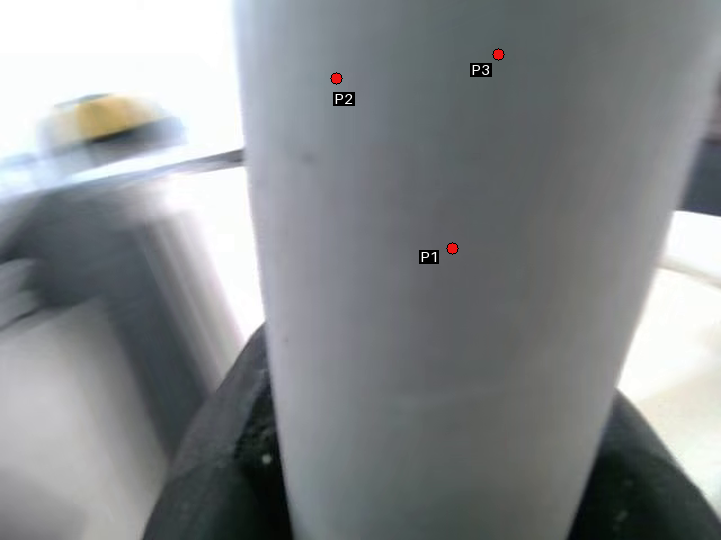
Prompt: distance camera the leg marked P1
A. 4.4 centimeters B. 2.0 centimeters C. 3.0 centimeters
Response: A. 4.4 centimeters

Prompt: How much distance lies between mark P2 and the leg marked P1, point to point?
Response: 1.9 centimeters

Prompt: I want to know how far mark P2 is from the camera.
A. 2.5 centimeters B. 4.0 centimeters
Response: B. 4.0 centimeters

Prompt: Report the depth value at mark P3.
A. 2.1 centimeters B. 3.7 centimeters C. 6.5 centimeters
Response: B. 3.7 centimeters

